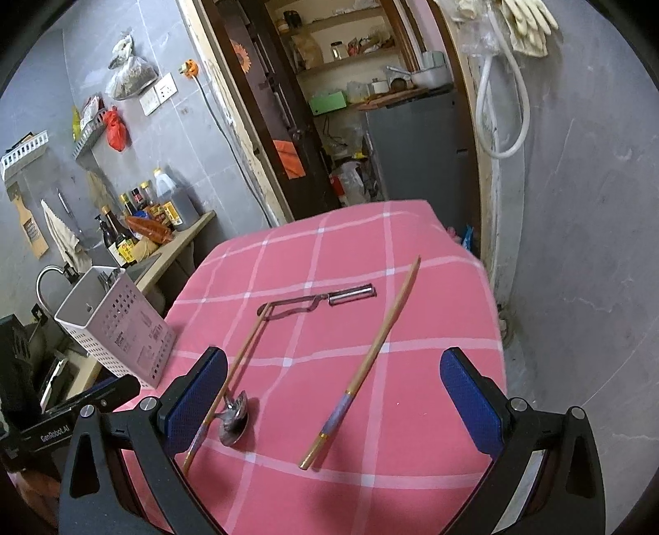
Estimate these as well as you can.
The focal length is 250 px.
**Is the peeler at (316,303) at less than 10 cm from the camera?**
Nope

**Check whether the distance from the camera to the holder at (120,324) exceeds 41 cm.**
Nope

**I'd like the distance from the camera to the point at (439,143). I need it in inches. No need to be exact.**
Roughly 36 in from the viewpoint.

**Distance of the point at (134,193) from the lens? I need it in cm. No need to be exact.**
Depth: 75 cm.

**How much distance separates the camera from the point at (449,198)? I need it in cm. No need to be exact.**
About 106 cm.

